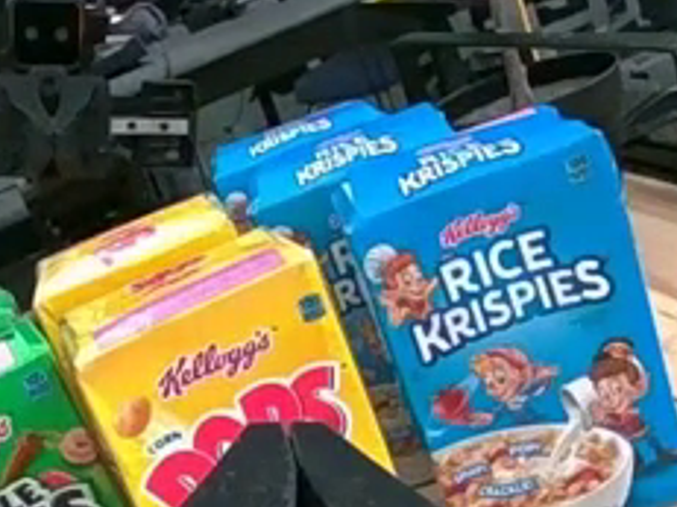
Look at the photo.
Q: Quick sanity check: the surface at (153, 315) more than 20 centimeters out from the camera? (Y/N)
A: Y.
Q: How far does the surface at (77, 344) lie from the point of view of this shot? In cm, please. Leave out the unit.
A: 24.5
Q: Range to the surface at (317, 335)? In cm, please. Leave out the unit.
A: 26.2
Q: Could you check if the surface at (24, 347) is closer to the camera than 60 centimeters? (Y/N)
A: Y.
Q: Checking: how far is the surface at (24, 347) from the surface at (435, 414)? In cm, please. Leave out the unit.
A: 12.1
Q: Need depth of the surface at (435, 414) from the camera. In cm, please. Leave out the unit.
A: 28.6
